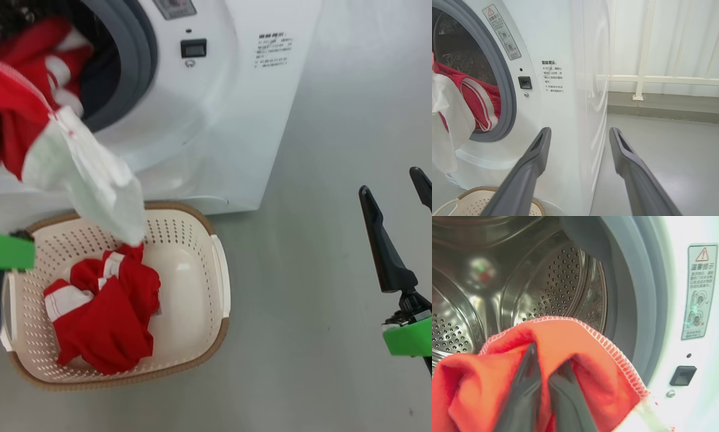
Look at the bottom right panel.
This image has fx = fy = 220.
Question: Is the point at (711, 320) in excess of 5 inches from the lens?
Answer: Yes.

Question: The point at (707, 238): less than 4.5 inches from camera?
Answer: No.

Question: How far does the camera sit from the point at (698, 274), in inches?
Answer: 7.4 inches.

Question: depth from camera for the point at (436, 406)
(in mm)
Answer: 85 millimetres.

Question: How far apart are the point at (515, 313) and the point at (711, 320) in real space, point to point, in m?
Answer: 0.409 metres.

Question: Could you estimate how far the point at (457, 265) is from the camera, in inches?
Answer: 17.6 inches.

